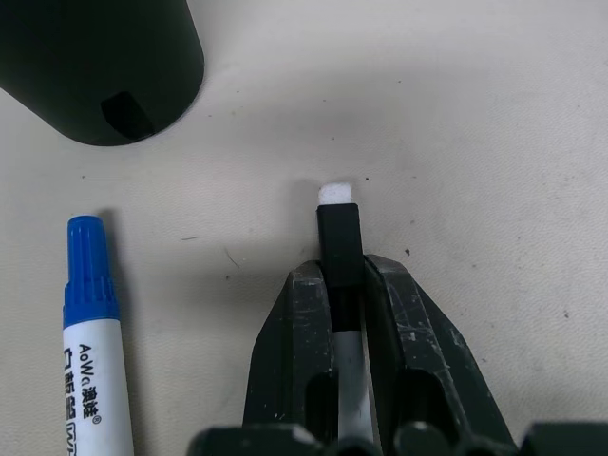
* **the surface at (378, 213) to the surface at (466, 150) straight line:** 1.4 inches
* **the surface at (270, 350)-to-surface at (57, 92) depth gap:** 1.3 inches
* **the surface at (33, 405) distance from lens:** 3.9 inches
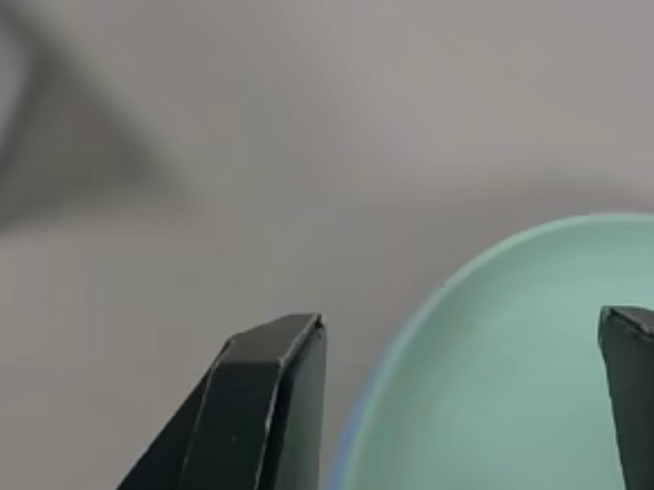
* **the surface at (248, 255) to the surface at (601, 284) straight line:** 3.5 inches
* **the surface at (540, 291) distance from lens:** 8.5 inches
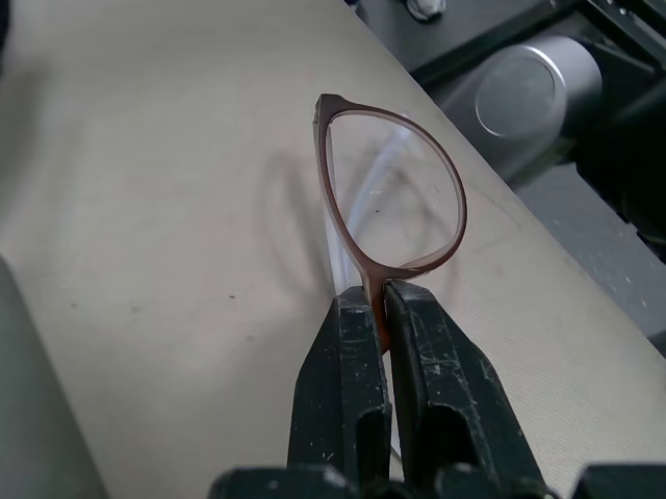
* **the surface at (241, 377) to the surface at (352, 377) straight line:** 2.3 inches
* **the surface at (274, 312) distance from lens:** 4.9 inches
